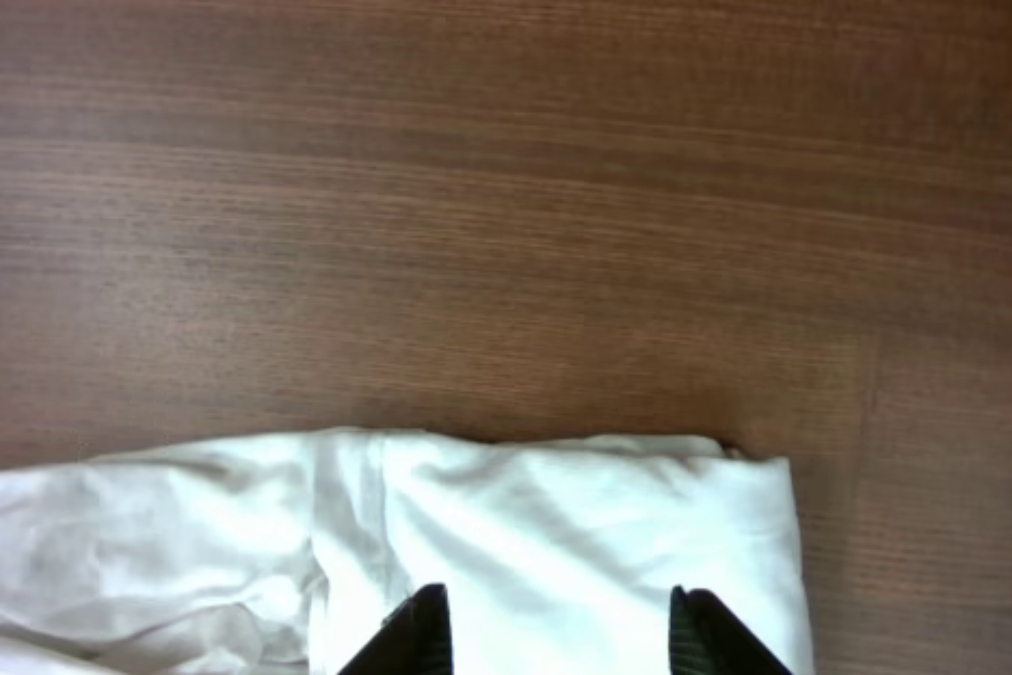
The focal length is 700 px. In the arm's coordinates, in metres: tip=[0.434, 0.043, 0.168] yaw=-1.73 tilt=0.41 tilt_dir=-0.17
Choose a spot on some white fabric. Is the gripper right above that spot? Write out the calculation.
White fabric: at (143, 591)
Where the gripper would land: (576, 442)
Offset right in the picture ≈ -0.173 m
Offset up in the picture ≈ -0.062 m
Picture right, in the arm's axes = (cos(yaw), sin(yaw)) = (cos(-1.73), sin(-1.73)) = (-0.159, -0.987)
Picture up, in the arm's axes = (-sin(yaw), cos(yaw)) = (0.987, -0.159)
Move = offset right · picture right + offset up · picture up = -0.173 · (-0.159, -0.987) + (-0.062) · (0.987, -0.159) = (-0.034, 0.181) m
Target = tip + move = (0.434, 0.043) + (-0.034, 0.181) = (0.400, 0.224) m
Length of the move = √((-0.034)² + 0.181²) = 0.184 m
Lined up (within 0.02 m)? 0.184 ≥ 0.02, so no
